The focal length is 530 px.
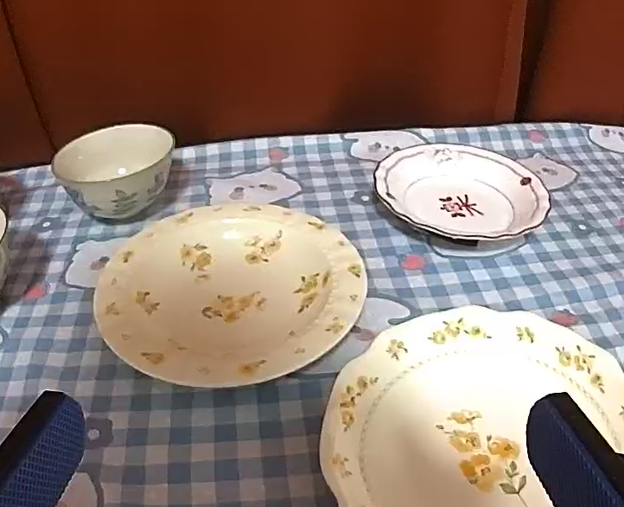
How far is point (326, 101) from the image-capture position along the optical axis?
63.1cm

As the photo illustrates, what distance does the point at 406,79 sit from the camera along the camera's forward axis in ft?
2.043

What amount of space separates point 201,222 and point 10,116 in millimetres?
318

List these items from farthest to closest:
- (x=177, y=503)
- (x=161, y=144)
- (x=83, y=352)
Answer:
(x=161, y=144)
(x=83, y=352)
(x=177, y=503)

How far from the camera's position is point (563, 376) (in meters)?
0.335

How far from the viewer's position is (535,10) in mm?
592

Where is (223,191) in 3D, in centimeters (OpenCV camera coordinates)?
(-9.4, -6.6, 56.1)

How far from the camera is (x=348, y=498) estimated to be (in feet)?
0.848

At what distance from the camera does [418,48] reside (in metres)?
0.596

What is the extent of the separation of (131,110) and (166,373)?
389mm

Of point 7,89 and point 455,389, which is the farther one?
point 7,89

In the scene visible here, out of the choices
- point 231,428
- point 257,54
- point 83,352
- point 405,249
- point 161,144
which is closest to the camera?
point 231,428

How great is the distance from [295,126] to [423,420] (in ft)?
1.402

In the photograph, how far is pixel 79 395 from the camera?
1.138 feet

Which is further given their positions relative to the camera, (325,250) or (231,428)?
(325,250)

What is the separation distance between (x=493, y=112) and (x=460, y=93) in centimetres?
6.0

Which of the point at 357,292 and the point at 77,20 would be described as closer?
the point at 357,292

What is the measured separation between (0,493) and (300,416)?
28.1cm

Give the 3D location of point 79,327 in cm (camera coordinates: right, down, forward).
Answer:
(-18.9, 6.1, 40.1)

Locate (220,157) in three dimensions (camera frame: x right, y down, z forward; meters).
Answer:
(-0.108, -0.114, 0.619)

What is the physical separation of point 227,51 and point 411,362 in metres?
0.408

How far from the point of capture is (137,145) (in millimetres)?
535

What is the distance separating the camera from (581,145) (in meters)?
0.647
